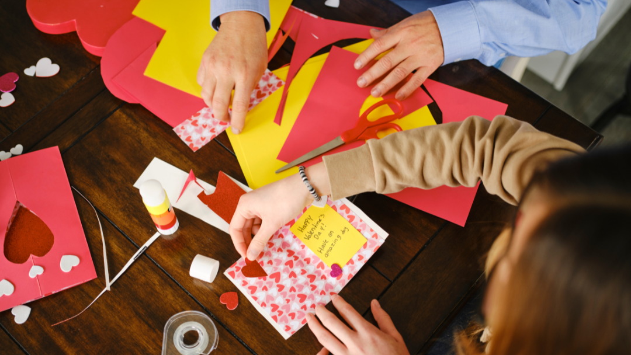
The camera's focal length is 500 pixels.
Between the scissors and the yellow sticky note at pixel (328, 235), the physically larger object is the scissors.
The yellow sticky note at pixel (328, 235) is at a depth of 56.2 cm.
